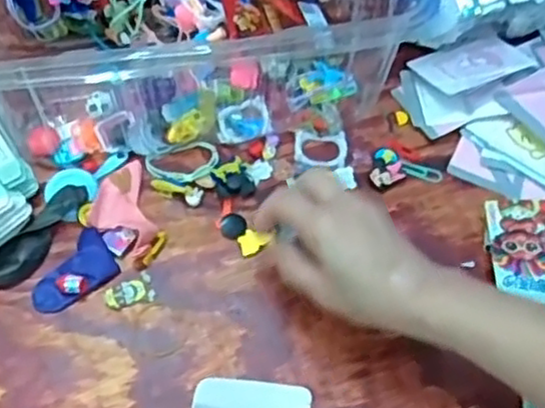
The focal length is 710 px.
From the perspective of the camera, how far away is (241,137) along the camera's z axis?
22.88 inches

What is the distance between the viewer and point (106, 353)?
49.2 cm

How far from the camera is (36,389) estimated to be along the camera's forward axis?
0.478 m

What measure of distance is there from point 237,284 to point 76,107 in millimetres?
201

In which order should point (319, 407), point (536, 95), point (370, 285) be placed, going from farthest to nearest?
point (536, 95)
point (319, 407)
point (370, 285)

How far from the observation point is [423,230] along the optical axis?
55.4cm

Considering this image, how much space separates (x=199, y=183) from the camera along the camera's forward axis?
1.832 feet

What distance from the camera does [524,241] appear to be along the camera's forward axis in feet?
1.718

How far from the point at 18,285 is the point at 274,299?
189mm

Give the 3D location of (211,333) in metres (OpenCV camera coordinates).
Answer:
(-0.043, 0.093, 0.504)

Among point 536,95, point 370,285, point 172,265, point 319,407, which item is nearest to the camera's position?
point 370,285

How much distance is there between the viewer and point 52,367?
486mm

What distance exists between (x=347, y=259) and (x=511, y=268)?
140mm

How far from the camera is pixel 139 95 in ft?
1.850

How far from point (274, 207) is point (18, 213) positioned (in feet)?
0.649

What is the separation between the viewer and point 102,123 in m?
0.571

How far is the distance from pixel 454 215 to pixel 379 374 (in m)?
0.145

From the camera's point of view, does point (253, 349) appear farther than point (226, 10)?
No

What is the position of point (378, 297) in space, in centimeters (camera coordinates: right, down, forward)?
(6.3, 5.6, 43.1)

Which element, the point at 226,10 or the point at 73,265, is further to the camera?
the point at 226,10

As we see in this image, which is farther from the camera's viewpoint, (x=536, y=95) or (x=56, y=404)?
(x=536, y=95)

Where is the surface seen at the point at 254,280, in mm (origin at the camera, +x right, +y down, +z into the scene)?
(-13, 57, 529)

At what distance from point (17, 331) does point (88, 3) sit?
287 millimetres
